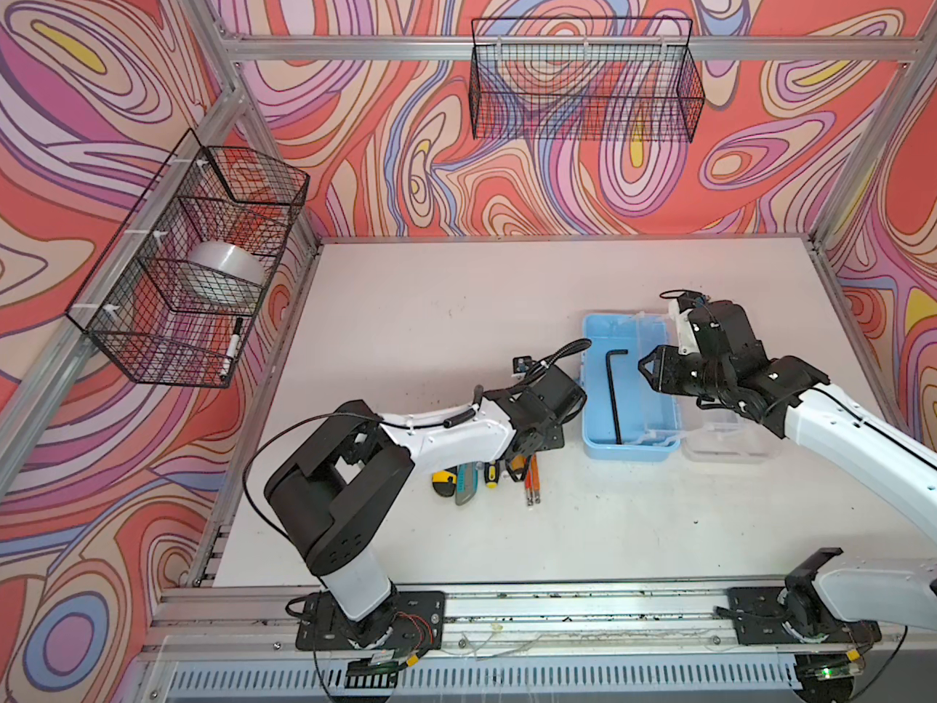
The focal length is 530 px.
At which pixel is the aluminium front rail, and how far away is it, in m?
(637, 640), 0.737 m
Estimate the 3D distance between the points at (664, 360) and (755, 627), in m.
0.39
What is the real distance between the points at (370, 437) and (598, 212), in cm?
85.2
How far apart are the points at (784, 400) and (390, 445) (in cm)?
39.9
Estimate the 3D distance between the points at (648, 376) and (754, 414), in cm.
21.5
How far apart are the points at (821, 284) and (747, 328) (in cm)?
64.6
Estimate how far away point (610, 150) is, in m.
1.12
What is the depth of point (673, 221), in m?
1.26
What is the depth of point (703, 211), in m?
1.24
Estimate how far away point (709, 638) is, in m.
0.74
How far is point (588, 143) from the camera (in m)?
1.11
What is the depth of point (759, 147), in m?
1.12
